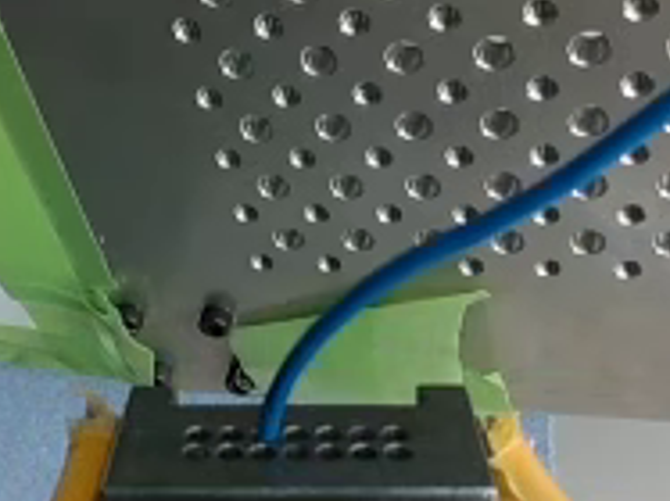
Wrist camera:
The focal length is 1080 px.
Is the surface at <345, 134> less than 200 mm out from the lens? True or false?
false

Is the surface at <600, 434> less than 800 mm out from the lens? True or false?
true

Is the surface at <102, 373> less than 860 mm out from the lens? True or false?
true

